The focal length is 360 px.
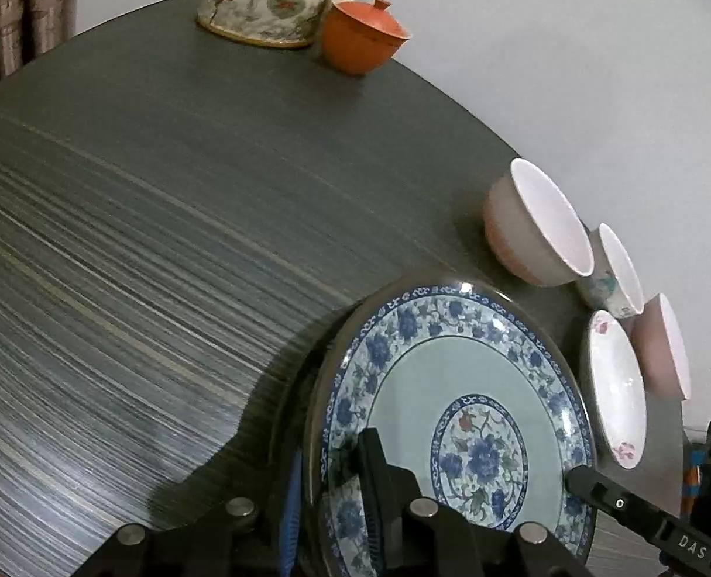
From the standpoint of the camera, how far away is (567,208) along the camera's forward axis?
11.71 inches

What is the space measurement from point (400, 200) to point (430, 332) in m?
0.127

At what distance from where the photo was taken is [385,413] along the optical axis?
5.69 inches

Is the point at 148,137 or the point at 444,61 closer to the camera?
the point at 148,137

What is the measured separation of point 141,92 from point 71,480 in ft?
0.820

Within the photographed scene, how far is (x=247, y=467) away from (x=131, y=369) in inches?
2.65

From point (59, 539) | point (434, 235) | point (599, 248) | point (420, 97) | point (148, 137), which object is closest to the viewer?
point (59, 539)

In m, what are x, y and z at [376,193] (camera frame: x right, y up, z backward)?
(0.016, 0.069, -0.256)

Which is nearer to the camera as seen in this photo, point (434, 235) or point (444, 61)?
point (434, 235)

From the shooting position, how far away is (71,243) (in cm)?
14.0

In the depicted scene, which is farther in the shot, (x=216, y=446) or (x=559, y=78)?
(x=559, y=78)

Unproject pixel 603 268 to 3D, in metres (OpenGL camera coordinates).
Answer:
(0.258, 0.030, -0.314)

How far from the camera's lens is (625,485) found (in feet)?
0.922

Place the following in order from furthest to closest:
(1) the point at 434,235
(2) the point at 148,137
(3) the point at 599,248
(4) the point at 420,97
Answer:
(4) the point at 420,97, (3) the point at 599,248, (1) the point at 434,235, (2) the point at 148,137

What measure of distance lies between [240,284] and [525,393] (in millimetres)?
172

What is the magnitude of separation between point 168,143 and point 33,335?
13.9 cm

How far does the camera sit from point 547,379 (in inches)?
7.89

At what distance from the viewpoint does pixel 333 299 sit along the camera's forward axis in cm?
19.9

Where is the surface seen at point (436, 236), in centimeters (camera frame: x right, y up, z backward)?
(6.1, 4.0, -26.7)

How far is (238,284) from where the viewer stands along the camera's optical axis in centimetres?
17.6

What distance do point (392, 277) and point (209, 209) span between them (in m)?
0.116

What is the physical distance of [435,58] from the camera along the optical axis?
0.391 metres

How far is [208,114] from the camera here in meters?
0.219
